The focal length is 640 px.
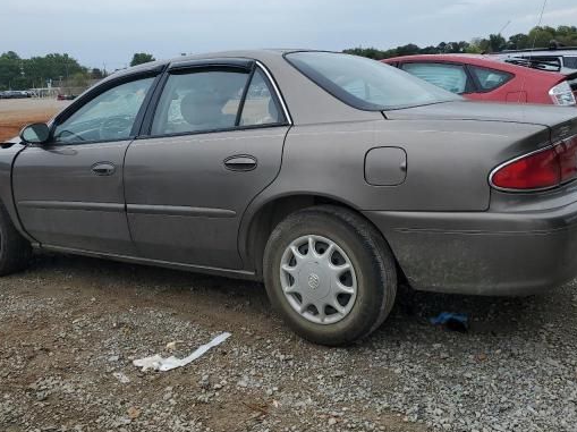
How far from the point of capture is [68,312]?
410 centimetres

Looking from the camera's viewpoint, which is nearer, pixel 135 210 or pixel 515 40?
pixel 135 210

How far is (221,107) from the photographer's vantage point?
3.71 m

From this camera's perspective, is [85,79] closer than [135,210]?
No

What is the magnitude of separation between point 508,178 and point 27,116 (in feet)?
87.3

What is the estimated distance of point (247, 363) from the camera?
325 centimetres

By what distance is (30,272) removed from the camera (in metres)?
5.02

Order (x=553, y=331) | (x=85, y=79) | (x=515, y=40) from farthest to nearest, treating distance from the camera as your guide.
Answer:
(x=85, y=79) > (x=515, y=40) > (x=553, y=331)

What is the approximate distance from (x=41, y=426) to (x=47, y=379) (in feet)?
1.48

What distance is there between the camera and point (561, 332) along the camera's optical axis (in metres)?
3.37

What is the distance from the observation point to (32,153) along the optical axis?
4563 mm

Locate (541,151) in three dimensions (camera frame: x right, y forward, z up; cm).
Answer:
(113, 285, 29)

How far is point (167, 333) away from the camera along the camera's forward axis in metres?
3.67

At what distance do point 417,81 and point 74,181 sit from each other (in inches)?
92.5

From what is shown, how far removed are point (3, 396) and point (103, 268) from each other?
6.50 ft

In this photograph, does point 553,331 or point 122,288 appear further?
point 122,288

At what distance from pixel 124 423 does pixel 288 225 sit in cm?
122

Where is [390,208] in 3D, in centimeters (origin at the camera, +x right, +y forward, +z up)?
(48, 299, 4)

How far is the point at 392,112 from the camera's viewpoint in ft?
10.5

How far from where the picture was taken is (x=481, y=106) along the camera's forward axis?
3414 mm

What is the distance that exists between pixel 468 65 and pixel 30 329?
5.40 m

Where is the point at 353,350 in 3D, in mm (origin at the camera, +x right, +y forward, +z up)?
(331, 3278, -689)

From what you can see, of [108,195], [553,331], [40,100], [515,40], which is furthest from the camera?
[40,100]
